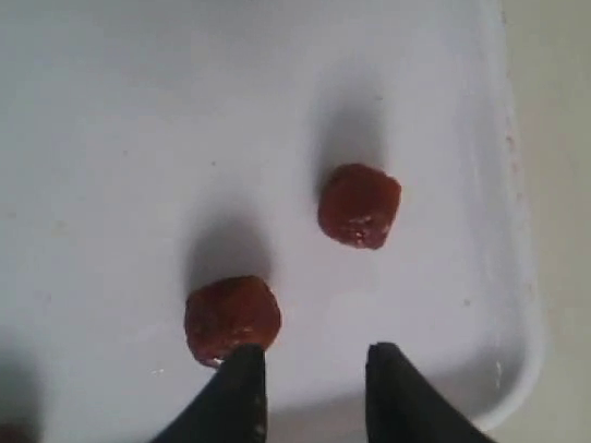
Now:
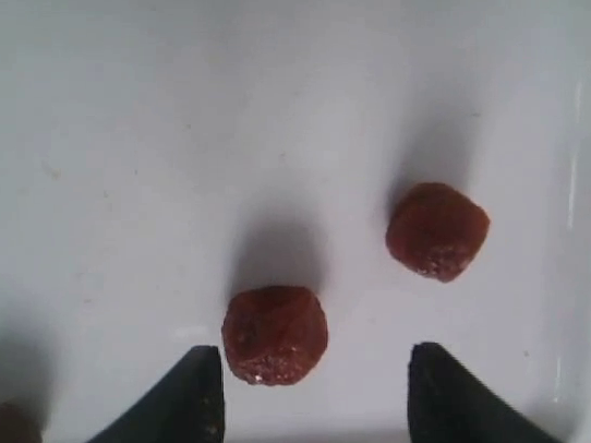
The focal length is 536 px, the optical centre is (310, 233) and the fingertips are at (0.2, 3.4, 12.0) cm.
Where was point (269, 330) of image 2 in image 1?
[221, 318]
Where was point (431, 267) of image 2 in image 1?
[356, 237]
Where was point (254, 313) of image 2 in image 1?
[207, 306]
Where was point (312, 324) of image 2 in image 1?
[263, 306]
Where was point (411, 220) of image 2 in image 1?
[336, 199]
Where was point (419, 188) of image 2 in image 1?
[339, 170]
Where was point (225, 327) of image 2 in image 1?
[186, 323]
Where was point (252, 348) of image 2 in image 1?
[208, 336]
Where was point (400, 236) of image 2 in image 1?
[329, 214]
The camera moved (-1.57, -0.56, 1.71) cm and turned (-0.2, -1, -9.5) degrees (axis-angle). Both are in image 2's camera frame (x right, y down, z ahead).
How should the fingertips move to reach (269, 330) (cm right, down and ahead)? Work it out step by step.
Match in image 1: (221, 318)
Lens distortion: small
Corrected for the turn = (221, 318) rotated by (0.2, 1, 9.5) degrees = (218, 301)
Parallax in x = 218 - 269 = -51 px
Pixels from centre = 218 - 310 = -92 px
Depth = (focal length * move right - pixels from centre * move ahead) / parallax = (536 * (-1.57) - (-92) * 1.71) / (-51) = (-841.52 - (-157.32)) / (-51) = -684.2 / (-51) = 13.4 cm
Right of the camera = (x - centre x) * depth / focal length = (269 - 310) * 13.4 / 536 = -1.0 cm
Down from the camera = (y - centre y) * depth / focal length = (330 - 233) * 13.4 / 536 = 2.4 cm
From the fingertips = (right, down, depth) - fingertips = (-1.0, 2.4, 13.4) - (0.2, 3.4, 12.0) = (-1.2, -1.0, 1.4) cm
Would closing now pinch that exact spot? no
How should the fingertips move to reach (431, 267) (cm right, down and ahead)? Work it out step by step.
Match in image 1: (356, 237)
Lens distortion: small
Corrected for the turn = (356, 237) rotated by (0.2, 1, 9.5) degrees = (364, 243)
Parallax in x = 364 - 431 = -67 px
Pixels from centre = 364 - 310 = 54 px
Depth = (focal length * move right - pixels from centre * move ahead) / parallax = (536 * (-1.57) - 54 * 1.71) / (-67) = (-841.52 - 92.34) / (-67) = -933.86 / (-67) = 13.9 cm
Right of the camera = (x - centre x) * depth / focal length = (431 - 310) * 13.9 / 536 = 3.1 cm
Down from the camera = (y - centre y) * depth / focal length = (267 - 233) * 13.9 / 536 = 0.9 cm
From the fingertips = (right, down, depth) - fingertips = (3.1, 0.9, 13.9) - (0.2, 3.4, 12.0) = (2.9, -2.5, 1.9) cm
Would closing now pinch that exact spot? no
